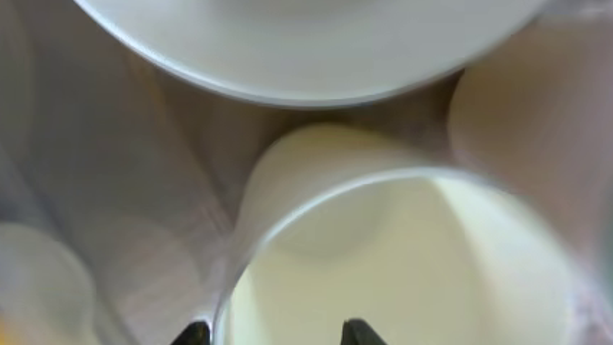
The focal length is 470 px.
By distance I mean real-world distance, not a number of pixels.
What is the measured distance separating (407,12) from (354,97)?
37mm

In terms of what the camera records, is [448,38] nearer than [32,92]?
Yes

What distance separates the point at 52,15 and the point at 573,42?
0.585ft

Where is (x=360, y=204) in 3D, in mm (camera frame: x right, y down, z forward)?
(20, 12, 177)

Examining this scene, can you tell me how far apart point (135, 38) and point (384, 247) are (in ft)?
0.39

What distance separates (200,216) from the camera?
0.18m

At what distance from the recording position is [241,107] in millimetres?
165

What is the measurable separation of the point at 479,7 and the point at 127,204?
13.6 centimetres

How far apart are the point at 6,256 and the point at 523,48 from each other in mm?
208

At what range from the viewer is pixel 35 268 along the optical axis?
0.584 feet

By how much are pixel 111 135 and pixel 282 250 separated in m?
0.08

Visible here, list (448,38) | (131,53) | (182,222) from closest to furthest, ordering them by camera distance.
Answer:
(448,38) → (131,53) → (182,222)

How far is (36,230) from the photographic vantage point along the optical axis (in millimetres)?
173

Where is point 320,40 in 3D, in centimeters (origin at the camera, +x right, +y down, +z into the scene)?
(0.3, -3.2, 11.5)

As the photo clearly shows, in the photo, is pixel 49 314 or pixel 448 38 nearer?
pixel 448 38

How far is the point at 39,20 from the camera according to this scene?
150mm

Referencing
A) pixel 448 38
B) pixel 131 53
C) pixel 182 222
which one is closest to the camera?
pixel 448 38

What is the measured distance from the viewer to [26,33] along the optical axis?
0.15 meters

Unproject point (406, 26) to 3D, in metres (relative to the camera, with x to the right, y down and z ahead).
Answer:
(0.023, -0.034, 0.112)

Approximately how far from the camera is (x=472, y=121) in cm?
17.1

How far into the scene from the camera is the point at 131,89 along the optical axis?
0.526 feet

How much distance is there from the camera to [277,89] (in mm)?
93

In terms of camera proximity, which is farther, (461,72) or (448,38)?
(461,72)
